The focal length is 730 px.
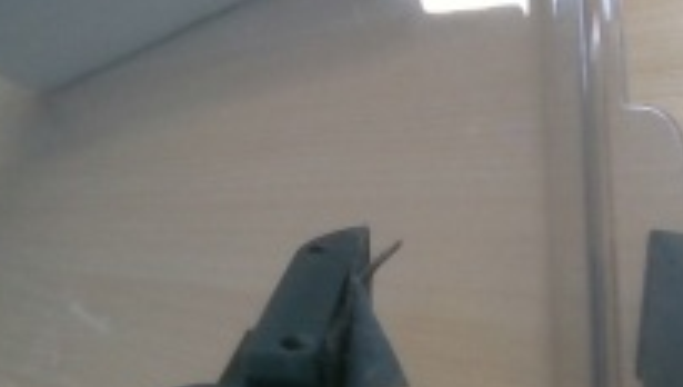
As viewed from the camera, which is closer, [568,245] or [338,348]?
[338,348]

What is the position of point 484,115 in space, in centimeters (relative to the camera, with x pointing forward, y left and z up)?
(16.8, -3.4, 1.8)

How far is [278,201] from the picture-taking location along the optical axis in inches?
8.12

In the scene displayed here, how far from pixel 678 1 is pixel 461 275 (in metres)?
0.073

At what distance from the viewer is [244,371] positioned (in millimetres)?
74

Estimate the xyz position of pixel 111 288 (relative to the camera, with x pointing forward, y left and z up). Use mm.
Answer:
(247, 74, -31)

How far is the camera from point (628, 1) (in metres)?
0.154

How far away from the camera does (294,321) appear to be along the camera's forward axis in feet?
0.262

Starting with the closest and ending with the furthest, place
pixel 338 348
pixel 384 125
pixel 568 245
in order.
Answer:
pixel 338 348, pixel 568 245, pixel 384 125

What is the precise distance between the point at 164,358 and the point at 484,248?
109 mm

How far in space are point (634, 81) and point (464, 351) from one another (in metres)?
0.063

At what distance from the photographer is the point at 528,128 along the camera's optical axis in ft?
0.516

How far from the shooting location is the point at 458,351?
14.0 cm

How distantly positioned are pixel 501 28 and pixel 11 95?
0.270 m

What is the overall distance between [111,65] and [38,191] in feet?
0.192

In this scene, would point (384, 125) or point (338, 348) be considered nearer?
point (338, 348)

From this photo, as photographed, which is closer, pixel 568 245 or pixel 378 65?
pixel 568 245

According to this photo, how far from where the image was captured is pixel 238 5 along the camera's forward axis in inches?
10.30

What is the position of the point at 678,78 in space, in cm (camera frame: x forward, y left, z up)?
(13.7, -6.7, 2.3)

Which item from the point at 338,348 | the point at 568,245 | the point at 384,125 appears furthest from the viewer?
the point at 384,125

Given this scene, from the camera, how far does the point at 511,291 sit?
0.136 meters

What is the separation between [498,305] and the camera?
13.7cm

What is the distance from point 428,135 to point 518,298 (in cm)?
5.6
